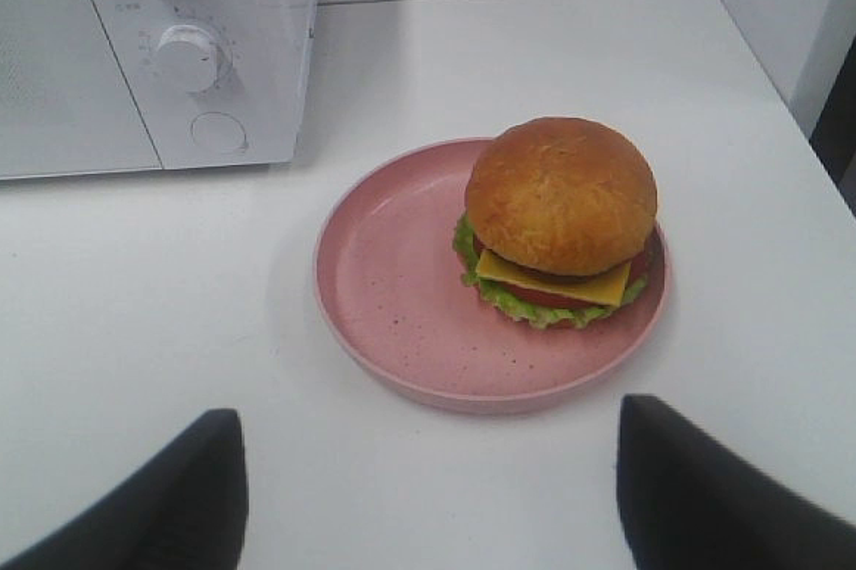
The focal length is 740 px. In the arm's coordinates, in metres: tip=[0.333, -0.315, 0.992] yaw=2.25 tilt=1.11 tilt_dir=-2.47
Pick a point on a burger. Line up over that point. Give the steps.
Burger: pixel (557, 218)
Spot straight below the gripper: below the image
Offset right in the image ≈ 0.072 m
Offset up in the image ≈ 0.220 m
Image right, in the arm's axes = (cos(yaw), sin(yaw)) = (cos(2.25), sin(2.25)) = (-0.628, 0.778)
Image up, in the arm's axes = (-sin(yaw), cos(yaw)) = (-0.778, -0.628)
Move = offset right · image right + offset up · image up = 0.072 · (-0.628, 0.778) + 0.220 · (-0.778, -0.628) = (-0.216, -0.082) m
Goal = tip + move = (0.333, -0.315) + (-0.216, -0.082) = (0.117, -0.397) m
Length of the move = √((-0.216)² + (-0.082)²) = 0.231 m
Lined up to begin with (within 0.02 m)? 0.231 ≥ 0.02, so no
